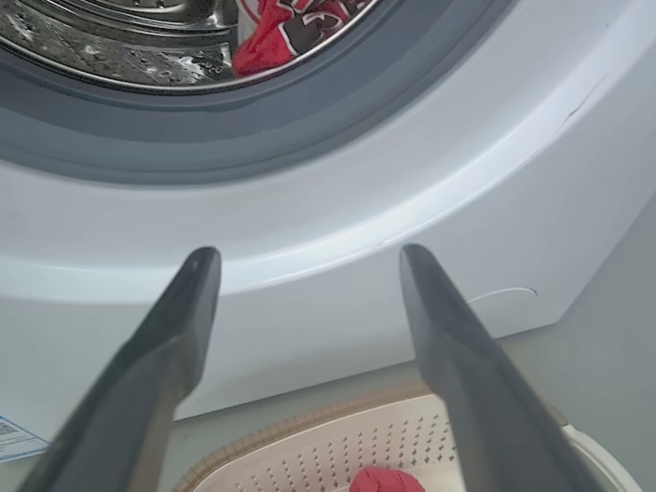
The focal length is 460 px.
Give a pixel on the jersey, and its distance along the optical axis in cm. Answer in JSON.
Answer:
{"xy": [299, 7], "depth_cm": 30.4}

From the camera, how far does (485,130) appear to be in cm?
27.8

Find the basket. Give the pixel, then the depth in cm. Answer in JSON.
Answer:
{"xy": [323, 469], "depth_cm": 38.2}

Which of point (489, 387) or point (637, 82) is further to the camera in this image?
point (637, 82)

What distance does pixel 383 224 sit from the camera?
1.027 feet

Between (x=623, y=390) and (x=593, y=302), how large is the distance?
0.366ft

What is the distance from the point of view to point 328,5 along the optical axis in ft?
0.995

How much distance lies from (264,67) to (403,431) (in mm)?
299

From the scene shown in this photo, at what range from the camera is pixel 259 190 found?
0.898 ft

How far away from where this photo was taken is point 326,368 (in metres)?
0.442

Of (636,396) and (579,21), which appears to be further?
(636,396)

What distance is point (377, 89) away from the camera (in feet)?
0.782

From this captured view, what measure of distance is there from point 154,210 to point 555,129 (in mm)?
240

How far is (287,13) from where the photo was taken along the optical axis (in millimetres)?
304

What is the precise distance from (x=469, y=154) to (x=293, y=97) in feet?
0.379

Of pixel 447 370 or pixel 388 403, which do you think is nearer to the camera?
pixel 447 370

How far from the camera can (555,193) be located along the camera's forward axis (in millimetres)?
311

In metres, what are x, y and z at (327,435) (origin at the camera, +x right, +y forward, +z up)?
(-0.001, 0.351, -0.143)

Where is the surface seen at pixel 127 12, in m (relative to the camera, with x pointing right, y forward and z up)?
(-0.237, 0.520, 0.275)
